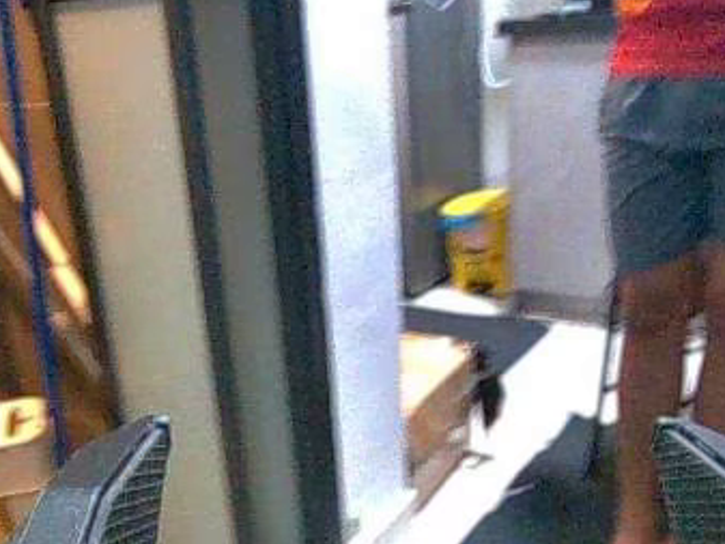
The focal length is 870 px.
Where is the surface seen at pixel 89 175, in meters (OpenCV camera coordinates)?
(-0.351, -0.123, 1.115)

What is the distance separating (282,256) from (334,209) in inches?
3.99

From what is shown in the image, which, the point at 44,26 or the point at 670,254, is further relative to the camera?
the point at 670,254

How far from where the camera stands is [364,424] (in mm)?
1281

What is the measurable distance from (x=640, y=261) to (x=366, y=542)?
58.3 centimetres

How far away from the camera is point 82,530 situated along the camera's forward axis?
80 mm

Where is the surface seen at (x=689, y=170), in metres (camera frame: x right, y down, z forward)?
(0.454, -0.139, 1.250)

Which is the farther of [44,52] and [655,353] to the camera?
[655,353]

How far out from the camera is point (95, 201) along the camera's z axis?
3.671 feet

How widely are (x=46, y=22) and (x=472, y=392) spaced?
0.990m

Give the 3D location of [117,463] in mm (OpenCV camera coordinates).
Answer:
(-26, 20, 90)

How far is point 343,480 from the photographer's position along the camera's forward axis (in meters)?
1.239

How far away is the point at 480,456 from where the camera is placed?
5.588 feet

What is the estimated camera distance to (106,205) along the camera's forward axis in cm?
110.7

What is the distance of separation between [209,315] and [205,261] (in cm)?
6.5

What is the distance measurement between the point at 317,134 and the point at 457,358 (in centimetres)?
64.6

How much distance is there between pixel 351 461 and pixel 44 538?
120.9 centimetres

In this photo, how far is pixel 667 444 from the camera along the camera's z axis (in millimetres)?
112

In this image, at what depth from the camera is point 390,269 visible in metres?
1.296

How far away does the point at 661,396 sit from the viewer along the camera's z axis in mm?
1321

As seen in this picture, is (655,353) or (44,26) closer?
(44,26)
